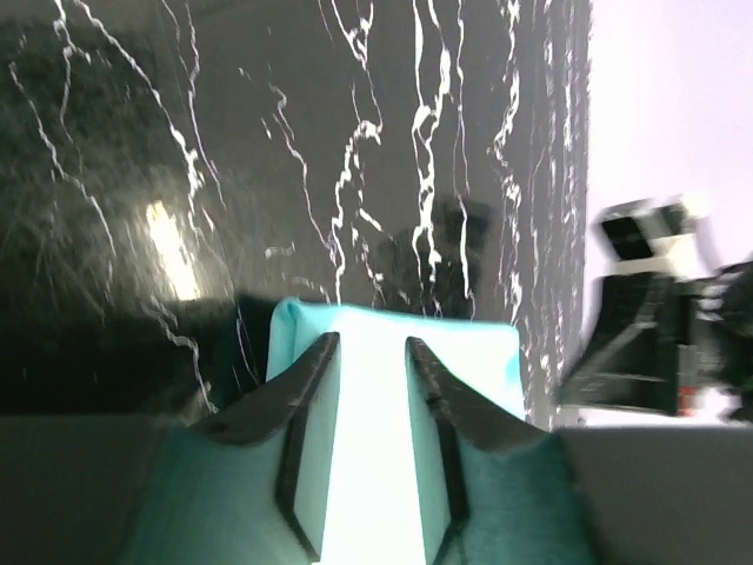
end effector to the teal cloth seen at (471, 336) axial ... 6.5cm.
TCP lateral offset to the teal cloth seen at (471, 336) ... 5.4cm to the right.
